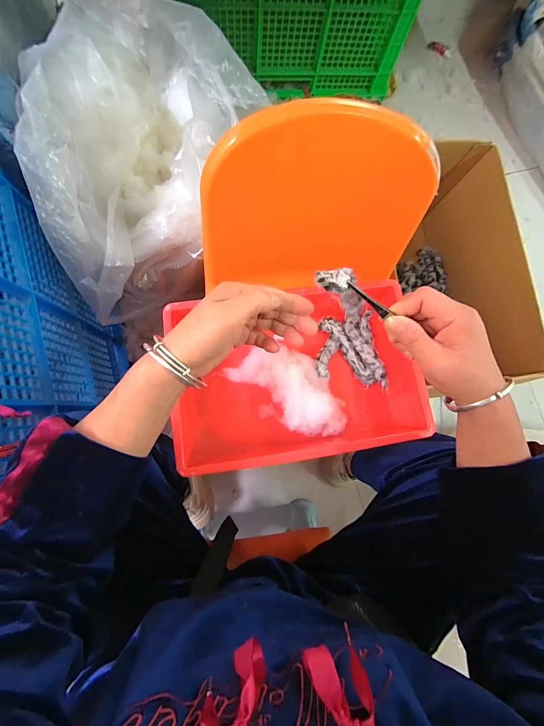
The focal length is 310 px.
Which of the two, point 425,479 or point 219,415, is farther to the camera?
point 219,415

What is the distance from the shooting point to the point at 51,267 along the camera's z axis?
1.894ft

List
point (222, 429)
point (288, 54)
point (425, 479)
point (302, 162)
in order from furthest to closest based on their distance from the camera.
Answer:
point (288, 54) > point (222, 429) > point (425, 479) > point (302, 162)

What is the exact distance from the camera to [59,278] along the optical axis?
0.596 meters

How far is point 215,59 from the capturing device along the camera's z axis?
1.834 feet

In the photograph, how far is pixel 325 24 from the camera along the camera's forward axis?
0.765 metres

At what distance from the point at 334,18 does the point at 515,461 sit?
105.8cm

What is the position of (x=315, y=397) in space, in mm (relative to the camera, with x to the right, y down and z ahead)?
(63, 49, 447)

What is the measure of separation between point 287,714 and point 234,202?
476 mm

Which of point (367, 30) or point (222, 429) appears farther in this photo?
point (367, 30)

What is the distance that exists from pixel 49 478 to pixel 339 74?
3.872ft

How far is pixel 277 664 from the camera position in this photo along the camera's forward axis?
0.858ft

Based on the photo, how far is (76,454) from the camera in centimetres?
25.1

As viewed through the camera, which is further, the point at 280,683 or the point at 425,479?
the point at 425,479

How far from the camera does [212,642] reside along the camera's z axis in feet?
0.899

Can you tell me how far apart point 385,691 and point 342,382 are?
371mm

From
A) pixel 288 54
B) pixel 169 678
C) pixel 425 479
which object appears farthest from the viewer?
pixel 288 54

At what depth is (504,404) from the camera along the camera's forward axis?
28.6 centimetres

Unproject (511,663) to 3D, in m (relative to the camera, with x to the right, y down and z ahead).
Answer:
(0.189, 0.236, 0.246)

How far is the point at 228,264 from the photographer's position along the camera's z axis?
484 millimetres

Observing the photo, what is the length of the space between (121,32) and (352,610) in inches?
39.61

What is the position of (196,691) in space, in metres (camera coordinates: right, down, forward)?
(-0.055, 0.242, 0.231)

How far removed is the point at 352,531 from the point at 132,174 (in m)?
0.785
